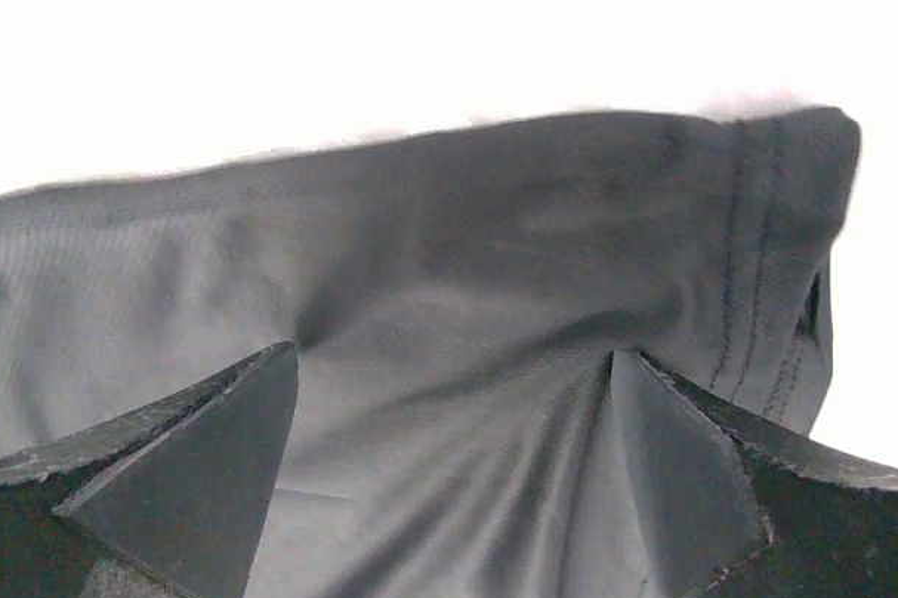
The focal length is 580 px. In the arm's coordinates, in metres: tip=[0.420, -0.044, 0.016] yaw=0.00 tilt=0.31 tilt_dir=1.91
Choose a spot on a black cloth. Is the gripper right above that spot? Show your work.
Black cloth: at (454, 279)
Going straight down, the gripper lands at: (451, 356)
Error right in the image: about 0.001 m
Error up in the image: about 0.025 m
Image right, in the arm's axes = (cos(yaw), sin(yaw)) = (cos(0.00), sin(0.00)) = (1.000, 0.000)
Image up, in the arm's axes = (-sin(yaw), cos(yaw)) = (0.000, 1.000)
Move = error right * image right + error up * image up = 0.001 * (1.000, 0.000) + 0.025 * (0.000, 1.000) = (0.001, 0.025) m
New position = tip + move = (0.420, -0.044) + (0.001, 0.025) = (0.421, -0.019) m
Length of the move = sqrt(0.001^2 + 0.025^2) = 0.025 m
Lined up (within 0.02 m)? 0.025 >= 0.02, so no
